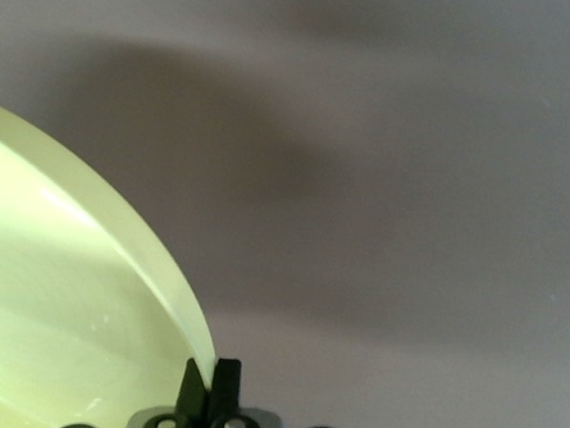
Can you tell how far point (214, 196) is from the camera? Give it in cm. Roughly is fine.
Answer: That's 31 cm.
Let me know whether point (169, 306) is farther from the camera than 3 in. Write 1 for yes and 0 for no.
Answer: 1
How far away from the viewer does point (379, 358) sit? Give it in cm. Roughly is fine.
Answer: The camera is 37 cm from point (379, 358).
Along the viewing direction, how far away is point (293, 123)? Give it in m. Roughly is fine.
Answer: I'd say 0.29 m.
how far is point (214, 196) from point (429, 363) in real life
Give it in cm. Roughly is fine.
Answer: Around 20 cm, point to point.
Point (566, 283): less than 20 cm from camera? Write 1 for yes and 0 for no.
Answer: 0
